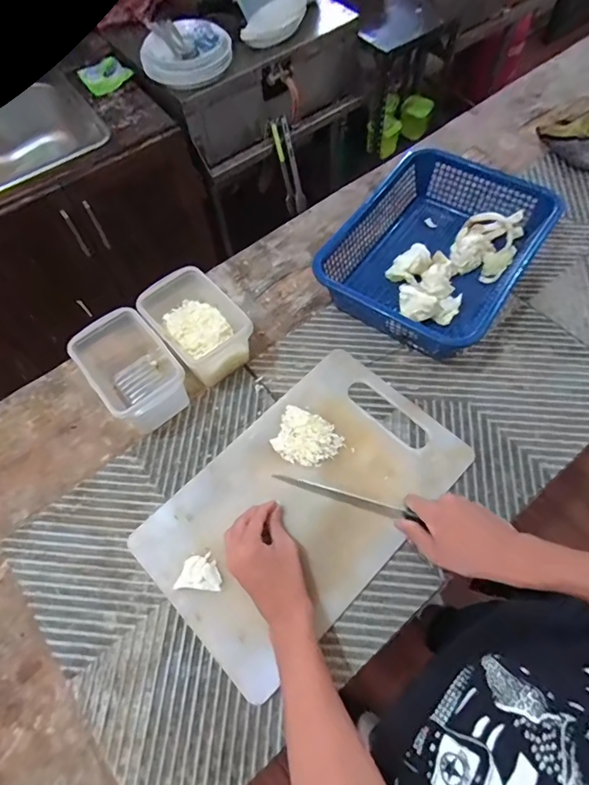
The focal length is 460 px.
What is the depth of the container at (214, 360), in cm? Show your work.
Edge pixels: (163, 278), (238, 368)
True size ≈ 17.0 cm
Size in the image = √((238 - 163)² + (368 - 278)²) = 117 px
Distance from the camera = focal length · true size / size in the image = 460 · 17.0 / 117 = 66.8 cm
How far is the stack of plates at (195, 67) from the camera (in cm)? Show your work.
Edge pixels: (139, 54), (232, 54)
True size ≈ 23.1 cm
Size in the image = 232 - 139 = 93 px
Distance from the camera = focal length · true size / size in the image = 460 · 23.1 / 93 = 114.3 cm
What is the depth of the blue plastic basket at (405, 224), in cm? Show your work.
Edge pixels: (484, 166), (378, 330)
True size ≈ 30.2 cm
Size in the image = √((484 - 378)² + (330 - 166)²) = 195 px
Distance from the camera = focal length · true size / size in the image = 460 · 30.2 / 195 = 71.2 cm
